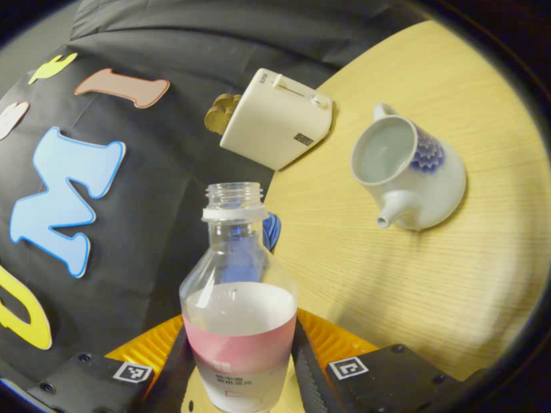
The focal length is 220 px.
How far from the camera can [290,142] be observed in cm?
39.6

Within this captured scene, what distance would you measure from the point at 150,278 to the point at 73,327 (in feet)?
1.100

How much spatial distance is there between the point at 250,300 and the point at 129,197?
1.514ft

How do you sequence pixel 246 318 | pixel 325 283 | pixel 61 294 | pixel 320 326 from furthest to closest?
pixel 61 294
pixel 325 283
pixel 320 326
pixel 246 318

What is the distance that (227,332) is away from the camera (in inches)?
3.13

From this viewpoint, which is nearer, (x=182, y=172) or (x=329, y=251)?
(x=329, y=251)

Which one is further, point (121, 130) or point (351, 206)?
point (121, 130)

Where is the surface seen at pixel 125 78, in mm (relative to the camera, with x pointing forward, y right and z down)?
(422, -423, -468)

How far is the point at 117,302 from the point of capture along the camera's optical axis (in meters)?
0.368

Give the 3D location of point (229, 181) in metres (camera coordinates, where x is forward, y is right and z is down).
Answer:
(0.522, -0.112, -0.071)

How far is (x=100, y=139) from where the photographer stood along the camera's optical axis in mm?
383

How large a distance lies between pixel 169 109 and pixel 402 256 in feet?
2.009

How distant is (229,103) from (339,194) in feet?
0.910

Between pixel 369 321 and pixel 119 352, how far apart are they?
195mm

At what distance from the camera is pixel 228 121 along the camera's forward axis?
0.394m

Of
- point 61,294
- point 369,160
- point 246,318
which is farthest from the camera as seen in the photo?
point 61,294

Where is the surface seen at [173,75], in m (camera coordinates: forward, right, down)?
(0.491, -0.286, -0.475)

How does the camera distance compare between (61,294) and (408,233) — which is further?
(61,294)

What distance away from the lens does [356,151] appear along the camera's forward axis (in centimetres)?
16.8

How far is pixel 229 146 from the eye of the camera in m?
0.458

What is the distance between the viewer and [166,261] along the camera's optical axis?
0.436 m

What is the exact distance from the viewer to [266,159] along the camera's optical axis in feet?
1.589
